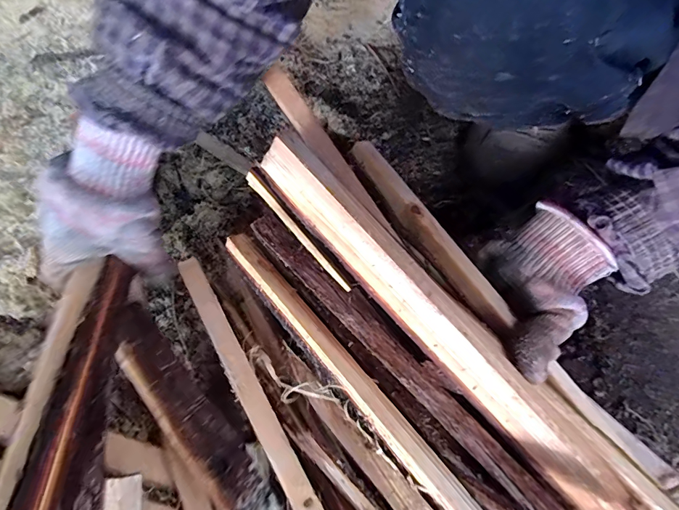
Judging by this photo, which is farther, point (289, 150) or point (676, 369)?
point (676, 369)

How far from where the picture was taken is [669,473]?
27.8cm

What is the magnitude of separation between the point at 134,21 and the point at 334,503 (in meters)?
0.325

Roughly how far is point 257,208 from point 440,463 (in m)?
0.289

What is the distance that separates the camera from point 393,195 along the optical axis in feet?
1.037

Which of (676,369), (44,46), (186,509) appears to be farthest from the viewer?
(44,46)

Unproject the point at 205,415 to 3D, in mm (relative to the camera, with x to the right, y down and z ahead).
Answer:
(-93, 112, 283)

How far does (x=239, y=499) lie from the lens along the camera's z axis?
0.860 feet

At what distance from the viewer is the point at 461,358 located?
253 millimetres

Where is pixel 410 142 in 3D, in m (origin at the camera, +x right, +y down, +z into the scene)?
(0.079, -0.123, 0.447)

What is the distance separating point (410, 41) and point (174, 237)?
0.316 m

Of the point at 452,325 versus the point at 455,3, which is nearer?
the point at 455,3

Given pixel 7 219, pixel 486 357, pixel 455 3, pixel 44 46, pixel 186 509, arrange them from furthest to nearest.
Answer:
pixel 44 46
pixel 7 219
pixel 186 509
pixel 486 357
pixel 455 3

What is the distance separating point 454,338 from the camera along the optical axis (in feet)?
0.820

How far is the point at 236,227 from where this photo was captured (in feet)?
1.309

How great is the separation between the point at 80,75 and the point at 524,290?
569 millimetres

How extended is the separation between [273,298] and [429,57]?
0.200m

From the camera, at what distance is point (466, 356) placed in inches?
9.83

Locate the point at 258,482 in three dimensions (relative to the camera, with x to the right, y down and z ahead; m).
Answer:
(-0.054, 0.152, 0.272)

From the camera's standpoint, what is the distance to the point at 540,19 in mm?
128

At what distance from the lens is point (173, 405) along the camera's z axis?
28.2 cm

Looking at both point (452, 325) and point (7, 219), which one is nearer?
point (452, 325)

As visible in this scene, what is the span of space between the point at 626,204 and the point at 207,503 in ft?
1.169
